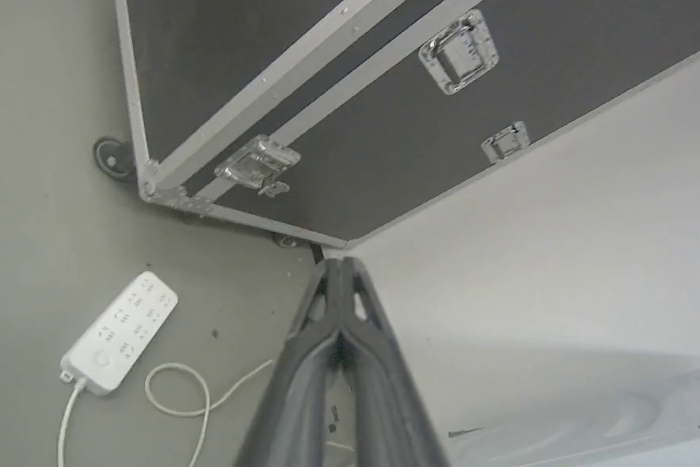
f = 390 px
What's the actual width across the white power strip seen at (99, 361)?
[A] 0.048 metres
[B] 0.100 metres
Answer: [B]
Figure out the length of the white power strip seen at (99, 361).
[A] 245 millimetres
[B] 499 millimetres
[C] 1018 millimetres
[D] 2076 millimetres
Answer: [A]
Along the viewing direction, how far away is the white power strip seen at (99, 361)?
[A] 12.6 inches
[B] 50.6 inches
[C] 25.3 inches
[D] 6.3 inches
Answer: [C]
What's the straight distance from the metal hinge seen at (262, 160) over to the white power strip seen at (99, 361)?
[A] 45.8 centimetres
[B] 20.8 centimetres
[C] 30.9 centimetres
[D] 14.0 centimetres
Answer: [A]
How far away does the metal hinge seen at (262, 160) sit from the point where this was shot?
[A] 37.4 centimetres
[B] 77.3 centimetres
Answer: [B]
